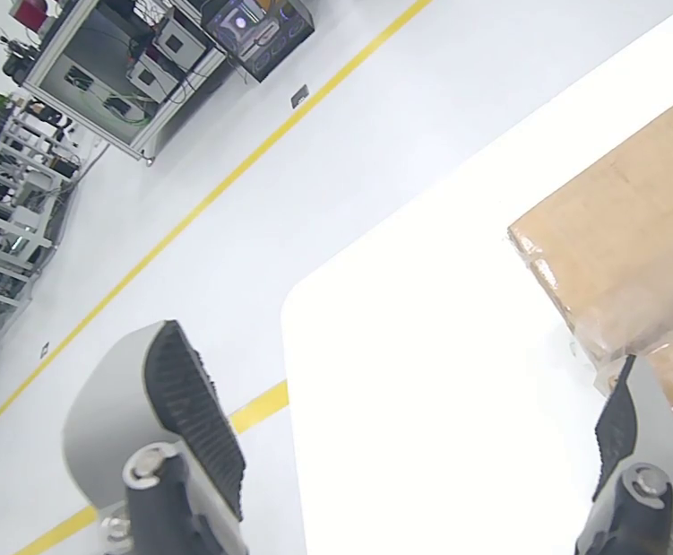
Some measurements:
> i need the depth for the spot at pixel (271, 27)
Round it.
~2.79 meters
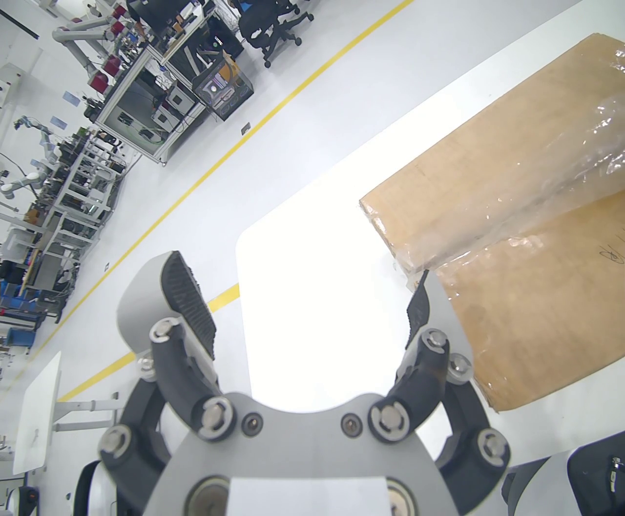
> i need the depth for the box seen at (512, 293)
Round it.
~0.18 meters
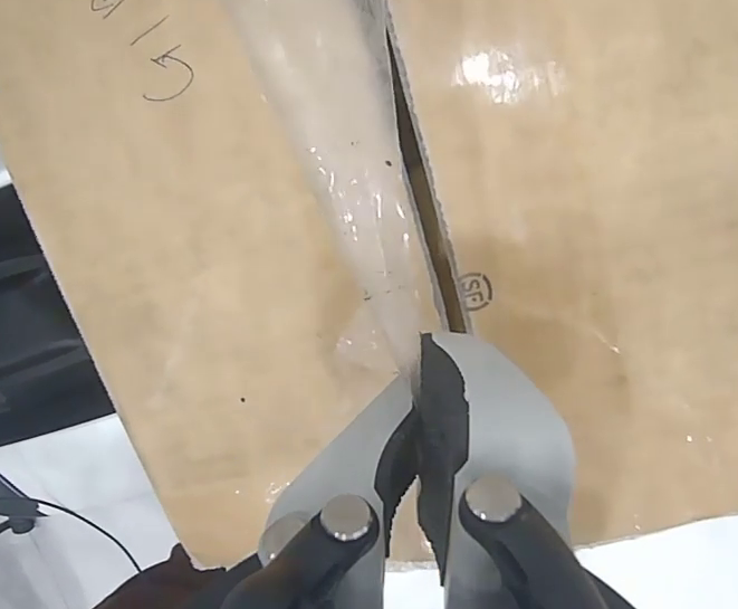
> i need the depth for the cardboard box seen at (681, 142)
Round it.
~0.12 meters
